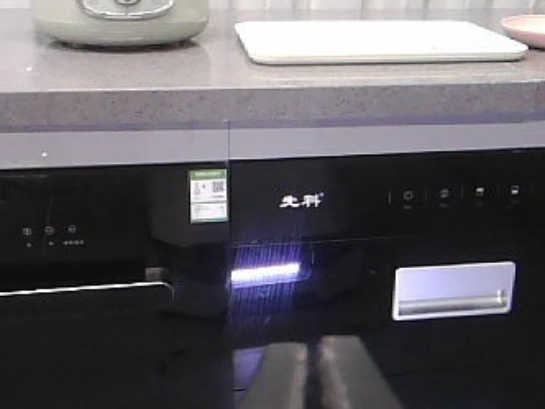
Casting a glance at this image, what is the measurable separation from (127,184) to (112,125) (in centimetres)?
7.3

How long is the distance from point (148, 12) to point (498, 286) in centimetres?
58.5

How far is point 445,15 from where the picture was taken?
148.1cm

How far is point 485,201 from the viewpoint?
40.32 inches

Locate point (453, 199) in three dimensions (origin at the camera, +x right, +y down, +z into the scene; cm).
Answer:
(22.9, -0.6, 101.7)

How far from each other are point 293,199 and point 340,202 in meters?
0.060

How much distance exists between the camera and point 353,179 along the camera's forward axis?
986 millimetres

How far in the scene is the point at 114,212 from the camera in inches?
37.52

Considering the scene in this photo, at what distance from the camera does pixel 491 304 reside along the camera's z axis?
1.082m

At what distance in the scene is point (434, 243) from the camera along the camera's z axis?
1035mm

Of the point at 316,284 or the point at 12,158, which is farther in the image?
the point at 316,284

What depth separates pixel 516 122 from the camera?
988 mm

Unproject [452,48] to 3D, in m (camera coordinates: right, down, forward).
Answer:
(0.245, -0.213, 1.094)

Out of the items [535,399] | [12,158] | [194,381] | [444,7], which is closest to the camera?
[12,158]

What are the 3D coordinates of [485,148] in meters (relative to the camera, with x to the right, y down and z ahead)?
(0.264, -0.069, 0.997)

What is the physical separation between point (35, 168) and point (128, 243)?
0.454 feet

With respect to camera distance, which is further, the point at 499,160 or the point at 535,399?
the point at 535,399

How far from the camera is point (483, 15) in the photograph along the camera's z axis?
149.0 cm

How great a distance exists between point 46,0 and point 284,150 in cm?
39.0

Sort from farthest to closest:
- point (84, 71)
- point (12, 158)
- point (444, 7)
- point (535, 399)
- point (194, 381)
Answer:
point (444, 7)
point (535, 399)
point (194, 381)
point (84, 71)
point (12, 158)

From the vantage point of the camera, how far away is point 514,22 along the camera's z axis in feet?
4.048

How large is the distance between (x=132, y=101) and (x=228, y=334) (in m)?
0.325

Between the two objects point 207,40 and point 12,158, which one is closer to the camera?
point 12,158
